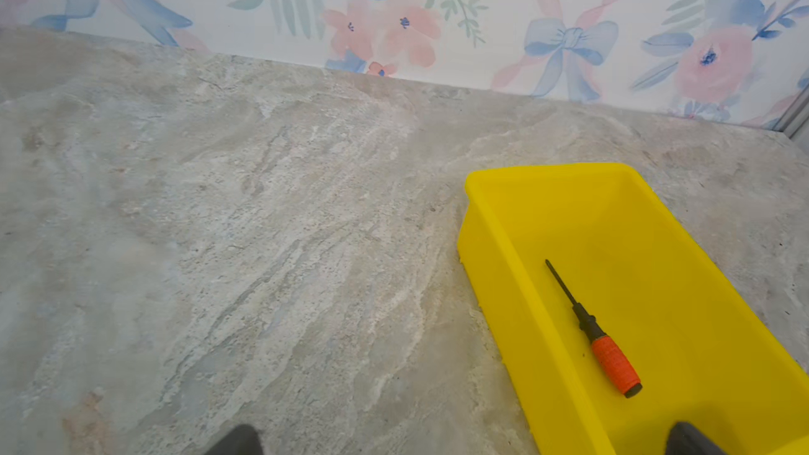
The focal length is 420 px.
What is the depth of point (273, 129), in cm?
42.0
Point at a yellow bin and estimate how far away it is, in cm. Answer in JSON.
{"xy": [582, 216], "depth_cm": 41.0}
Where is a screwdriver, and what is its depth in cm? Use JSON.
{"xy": [612, 360], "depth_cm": 31.2}
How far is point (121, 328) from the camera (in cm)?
26.1
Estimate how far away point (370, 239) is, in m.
0.356
